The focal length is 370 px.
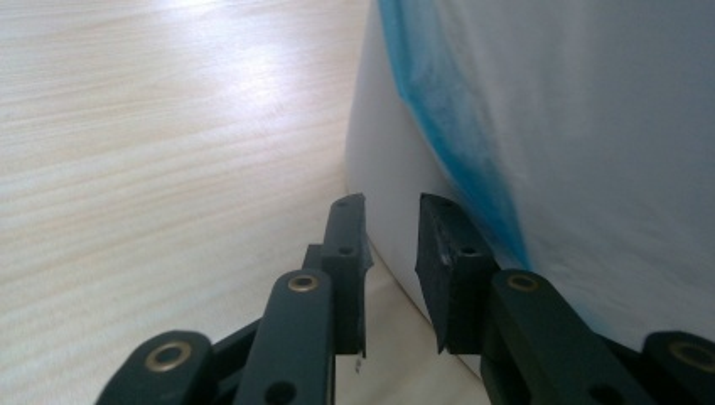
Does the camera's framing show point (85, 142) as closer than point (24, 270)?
No

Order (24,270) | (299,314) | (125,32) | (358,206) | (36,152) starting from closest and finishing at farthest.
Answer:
(299,314) < (358,206) < (24,270) < (36,152) < (125,32)

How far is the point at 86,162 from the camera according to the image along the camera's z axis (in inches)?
6.30

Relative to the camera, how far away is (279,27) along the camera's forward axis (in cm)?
25.7

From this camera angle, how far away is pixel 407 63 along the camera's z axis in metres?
0.094

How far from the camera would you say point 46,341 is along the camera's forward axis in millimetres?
117

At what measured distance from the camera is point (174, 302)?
0.433ft

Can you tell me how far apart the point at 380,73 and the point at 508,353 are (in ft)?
0.279

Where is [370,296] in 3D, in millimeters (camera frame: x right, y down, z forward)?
(5, 37, 146)

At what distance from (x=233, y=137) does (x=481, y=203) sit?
0.136 meters

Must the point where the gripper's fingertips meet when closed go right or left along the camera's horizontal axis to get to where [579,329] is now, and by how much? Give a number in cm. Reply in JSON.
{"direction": "right", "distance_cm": 2.7}

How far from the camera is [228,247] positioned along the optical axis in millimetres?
149

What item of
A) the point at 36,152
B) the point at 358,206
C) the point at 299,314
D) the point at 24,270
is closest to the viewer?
the point at 299,314

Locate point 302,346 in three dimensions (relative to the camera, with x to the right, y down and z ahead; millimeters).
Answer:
(-9, 22, 57)

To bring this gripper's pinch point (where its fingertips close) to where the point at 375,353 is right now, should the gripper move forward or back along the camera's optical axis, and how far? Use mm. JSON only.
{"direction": "forward", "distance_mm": 22}

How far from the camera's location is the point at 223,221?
0.511 feet

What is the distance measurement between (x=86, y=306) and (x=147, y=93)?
0.382 feet

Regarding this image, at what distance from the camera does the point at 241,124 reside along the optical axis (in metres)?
0.192

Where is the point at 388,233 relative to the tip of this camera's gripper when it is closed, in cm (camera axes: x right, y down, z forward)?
(0.3, 0.5, 3.6)

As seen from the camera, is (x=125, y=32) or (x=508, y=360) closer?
(x=508, y=360)

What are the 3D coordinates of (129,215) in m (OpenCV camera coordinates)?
(-0.094, 0.005, 0.149)

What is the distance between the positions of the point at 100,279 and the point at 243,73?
139 millimetres

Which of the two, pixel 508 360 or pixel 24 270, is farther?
pixel 24 270

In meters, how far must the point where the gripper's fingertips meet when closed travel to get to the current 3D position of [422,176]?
0.019

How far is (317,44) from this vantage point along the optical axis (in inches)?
9.96

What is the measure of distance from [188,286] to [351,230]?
83mm

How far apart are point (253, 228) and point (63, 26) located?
18.1 cm
